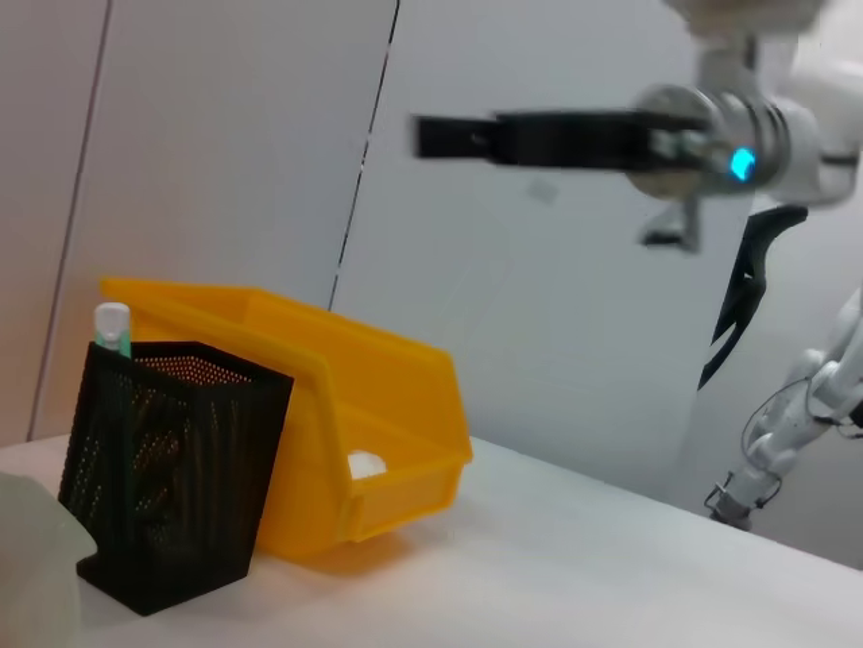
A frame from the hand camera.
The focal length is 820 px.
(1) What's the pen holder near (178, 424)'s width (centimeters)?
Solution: 9.6
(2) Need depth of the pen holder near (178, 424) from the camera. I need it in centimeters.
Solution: 36.5
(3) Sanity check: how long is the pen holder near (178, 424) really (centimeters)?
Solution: 14.0
